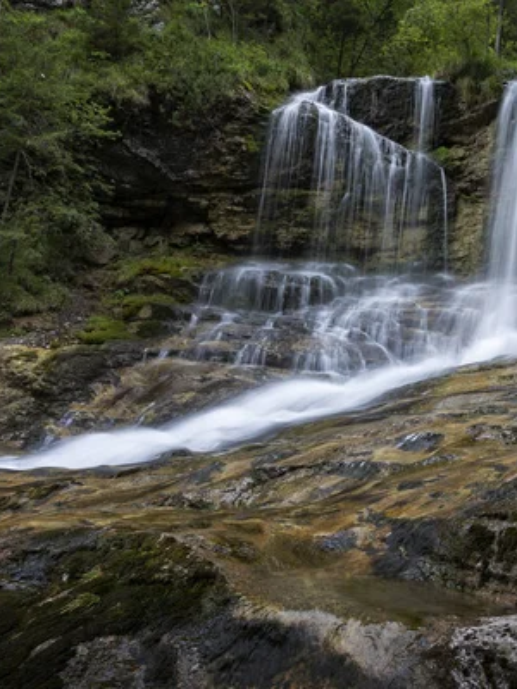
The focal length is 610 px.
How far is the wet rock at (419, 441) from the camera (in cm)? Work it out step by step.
Edge pixels: (395, 443), (443, 439)
Real size ≈ 36.9 cm
Size in pixels = √((443 − 395)² + (443 − 439)²) = 48 px
Distance = focal length × real size / size in pixels = 610 × 36.9 / 48 = 468.9 cm
